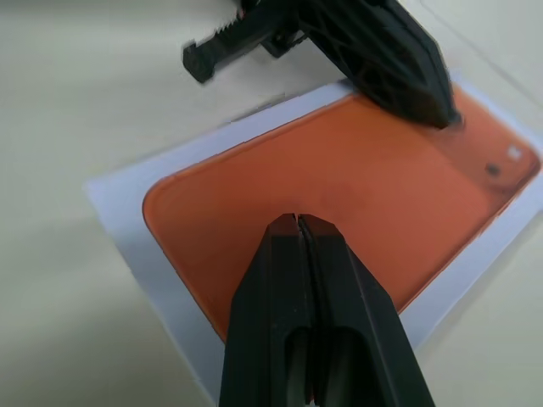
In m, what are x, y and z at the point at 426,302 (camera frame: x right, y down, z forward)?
(0.048, 0.030, 0.101)

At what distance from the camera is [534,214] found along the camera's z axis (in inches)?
5.34

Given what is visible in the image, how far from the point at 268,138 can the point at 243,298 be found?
7.0 centimetres

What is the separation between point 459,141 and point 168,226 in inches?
5.03

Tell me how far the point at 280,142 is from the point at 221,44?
0.139 feet

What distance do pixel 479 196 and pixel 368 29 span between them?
77mm

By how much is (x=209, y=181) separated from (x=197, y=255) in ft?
0.09

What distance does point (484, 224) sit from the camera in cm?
12.3

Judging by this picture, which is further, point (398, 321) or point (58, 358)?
point (58, 358)

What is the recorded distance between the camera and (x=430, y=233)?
0.370 feet

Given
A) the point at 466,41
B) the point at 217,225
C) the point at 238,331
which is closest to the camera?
the point at 238,331

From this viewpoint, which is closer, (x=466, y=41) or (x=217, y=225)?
(x=217, y=225)

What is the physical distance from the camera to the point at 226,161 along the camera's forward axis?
11.3 cm

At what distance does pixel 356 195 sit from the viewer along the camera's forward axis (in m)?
0.12

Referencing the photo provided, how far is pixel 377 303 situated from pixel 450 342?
0.06 metres

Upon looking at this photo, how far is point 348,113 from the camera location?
0.457 feet

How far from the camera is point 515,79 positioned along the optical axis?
0.752ft

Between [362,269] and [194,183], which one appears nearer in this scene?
[362,269]

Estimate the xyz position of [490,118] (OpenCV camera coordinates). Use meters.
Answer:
(0.109, -0.041, 0.161)

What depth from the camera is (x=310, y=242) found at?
0.251 feet

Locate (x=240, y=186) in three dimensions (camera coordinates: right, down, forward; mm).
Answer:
(-9, -5, 108)

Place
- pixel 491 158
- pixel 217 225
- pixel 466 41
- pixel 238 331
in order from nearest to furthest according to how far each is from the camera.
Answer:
pixel 238 331, pixel 217 225, pixel 491 158, pixel 466 41

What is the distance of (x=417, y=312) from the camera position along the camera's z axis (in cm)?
9.9
